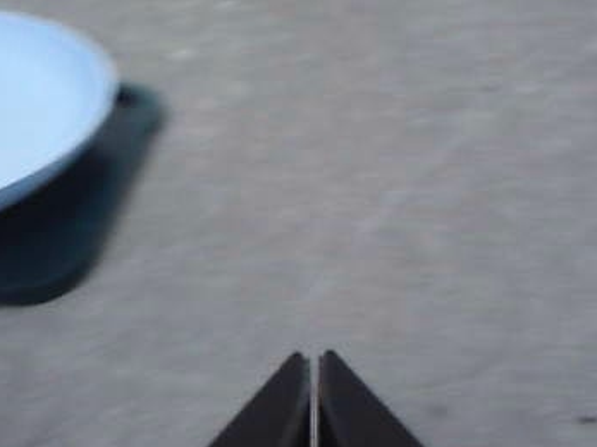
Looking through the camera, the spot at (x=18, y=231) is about 0.317 m away.
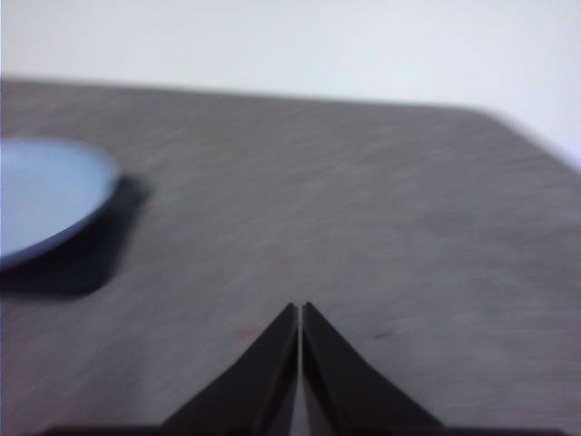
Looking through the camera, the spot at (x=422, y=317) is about 0.299 m away.
